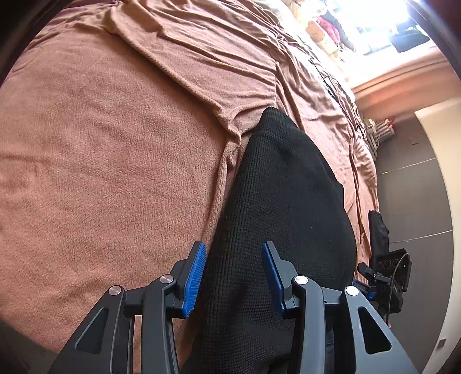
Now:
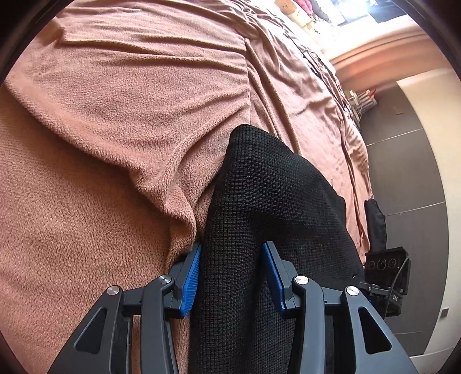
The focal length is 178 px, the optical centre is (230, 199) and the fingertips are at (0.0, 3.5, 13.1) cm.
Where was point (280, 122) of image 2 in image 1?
[294, 120]
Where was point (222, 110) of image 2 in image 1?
[258, 101]
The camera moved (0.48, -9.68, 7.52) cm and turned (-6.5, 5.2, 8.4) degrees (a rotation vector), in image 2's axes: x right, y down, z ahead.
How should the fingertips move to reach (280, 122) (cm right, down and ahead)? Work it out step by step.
Match in image 1: (294, 120)
Lens distortion: too large to triangulate
Depth by eye ≈ 21.2 cm
Right of the camera ≈ 6.5 cm
Down from the camera ≈ -10.1 cm
From the fingertips = (right, down, depth) - fingertips = (6.5, -10.1, 21.2) - (0.0, 3.5, 13.1) = (6.5, -13.6, 8.1) cm
Between the fingers? no
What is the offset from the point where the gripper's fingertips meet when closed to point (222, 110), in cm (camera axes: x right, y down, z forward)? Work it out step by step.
Match in image 1: (258, 101)
Lens distortion: too large to triangulate
Depth by eye ≈ 14.4 cm
Right of the camera ≈ -0.7 cm
Down from the camera ≈ -7.9 cm
From the fingertips = (right, down, depth) - fingertips = (-0.7, -7.9, 14.4) - (0.0, 3.5, 13.1) = (-0.7, -11.4, 1.3) cm
Between the fingers? no
